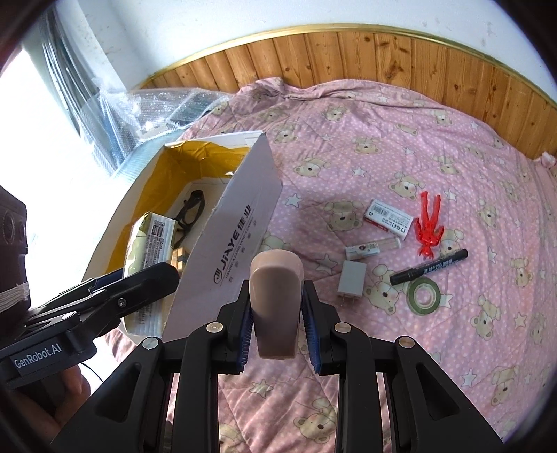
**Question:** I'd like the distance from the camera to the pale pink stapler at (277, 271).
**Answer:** about 89 mm

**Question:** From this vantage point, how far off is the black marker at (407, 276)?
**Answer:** about 230 mm

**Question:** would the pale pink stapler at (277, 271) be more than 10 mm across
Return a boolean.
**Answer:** true

